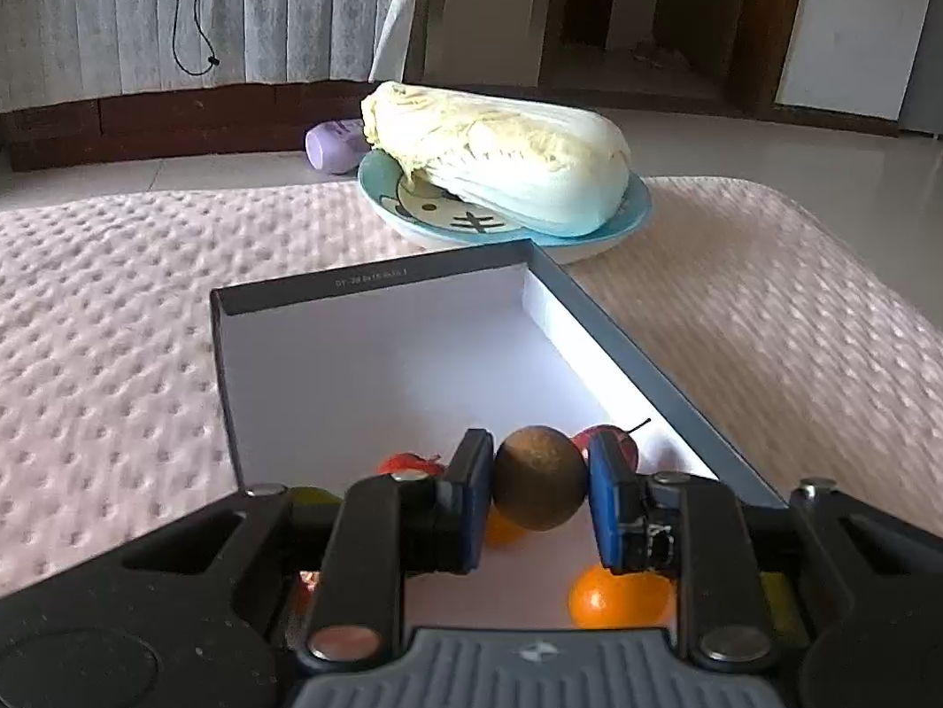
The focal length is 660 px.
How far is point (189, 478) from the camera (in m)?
0.242
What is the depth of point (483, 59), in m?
2.070
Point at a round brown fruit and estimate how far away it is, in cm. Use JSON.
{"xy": [540, 473], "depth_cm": 13.5}
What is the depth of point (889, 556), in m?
0.076
